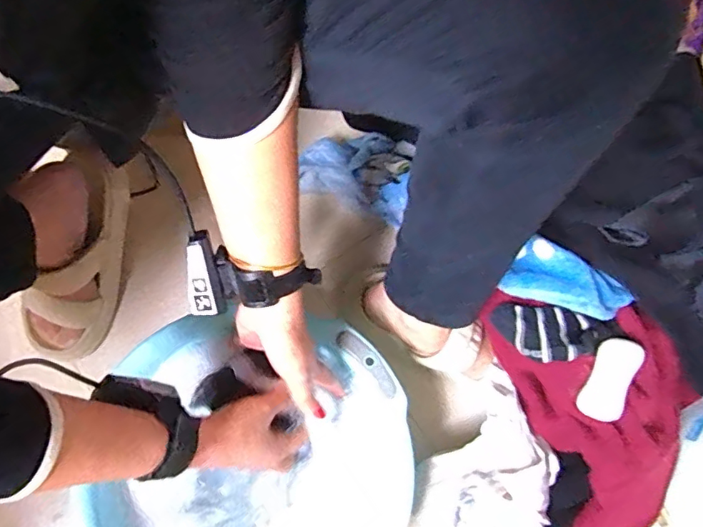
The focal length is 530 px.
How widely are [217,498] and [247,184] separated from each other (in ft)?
1.201

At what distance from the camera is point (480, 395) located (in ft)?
1.961

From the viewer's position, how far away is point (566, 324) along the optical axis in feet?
1.766

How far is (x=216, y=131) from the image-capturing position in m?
0.351

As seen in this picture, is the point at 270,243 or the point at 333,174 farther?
the point at 333,174

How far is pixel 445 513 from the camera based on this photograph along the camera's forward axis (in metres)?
0.548

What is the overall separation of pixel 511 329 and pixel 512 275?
5.6 centimetres

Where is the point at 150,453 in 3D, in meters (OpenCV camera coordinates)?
(-0.143, 0.135, 0.376)

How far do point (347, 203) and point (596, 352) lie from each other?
339mm

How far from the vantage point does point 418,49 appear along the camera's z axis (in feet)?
0.953

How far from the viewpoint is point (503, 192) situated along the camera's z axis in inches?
13.81

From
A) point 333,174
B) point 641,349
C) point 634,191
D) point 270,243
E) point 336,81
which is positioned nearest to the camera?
point 336,81

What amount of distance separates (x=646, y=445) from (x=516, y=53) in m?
0.405

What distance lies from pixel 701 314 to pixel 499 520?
336mm

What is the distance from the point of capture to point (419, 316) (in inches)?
21.21

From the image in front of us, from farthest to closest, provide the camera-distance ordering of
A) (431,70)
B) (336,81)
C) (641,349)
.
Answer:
(641,349) → (336,81) → (431,70)

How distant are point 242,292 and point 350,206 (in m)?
0.290

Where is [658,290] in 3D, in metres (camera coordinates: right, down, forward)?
(0.352, 0.032, 0.606)

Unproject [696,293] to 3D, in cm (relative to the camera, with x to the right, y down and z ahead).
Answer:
(40.3, 3.5, 61.8)

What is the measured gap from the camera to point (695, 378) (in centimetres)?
57.8

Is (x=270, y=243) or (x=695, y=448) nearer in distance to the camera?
(x=270, y=243)

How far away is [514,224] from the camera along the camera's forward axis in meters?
0.389

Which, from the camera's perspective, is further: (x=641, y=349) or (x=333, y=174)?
(x=333, y=174)
